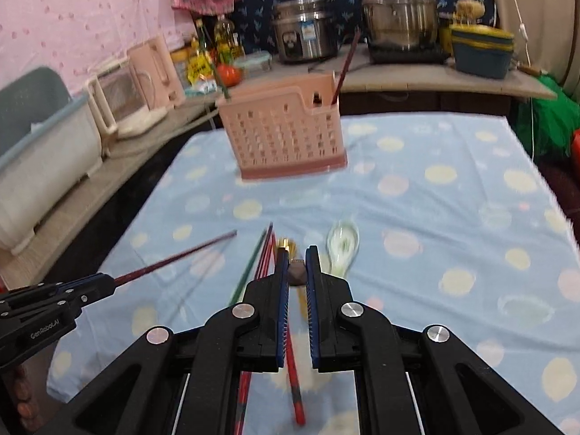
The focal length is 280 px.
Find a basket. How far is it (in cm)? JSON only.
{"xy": [283, 132], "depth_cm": 41.7}
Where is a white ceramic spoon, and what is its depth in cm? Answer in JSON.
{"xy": [344, 244], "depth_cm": 31.5}
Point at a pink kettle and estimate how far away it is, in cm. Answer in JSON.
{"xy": [154, 76], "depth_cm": 70.9}
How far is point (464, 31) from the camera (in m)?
0.59
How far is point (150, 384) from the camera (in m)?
0.04
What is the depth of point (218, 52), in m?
1.07
